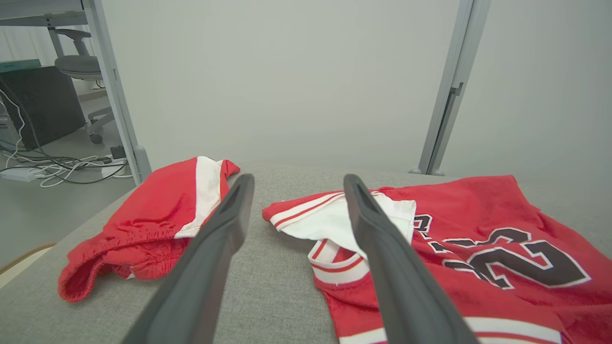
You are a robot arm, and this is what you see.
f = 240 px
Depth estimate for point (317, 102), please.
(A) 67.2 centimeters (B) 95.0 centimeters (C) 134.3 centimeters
A
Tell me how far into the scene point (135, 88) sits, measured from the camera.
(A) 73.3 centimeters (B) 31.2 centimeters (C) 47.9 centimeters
A
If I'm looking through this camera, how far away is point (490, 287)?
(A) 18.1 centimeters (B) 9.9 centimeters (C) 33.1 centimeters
A
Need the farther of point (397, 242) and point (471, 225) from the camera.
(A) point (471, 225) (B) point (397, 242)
A
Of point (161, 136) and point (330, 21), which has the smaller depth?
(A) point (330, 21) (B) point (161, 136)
A
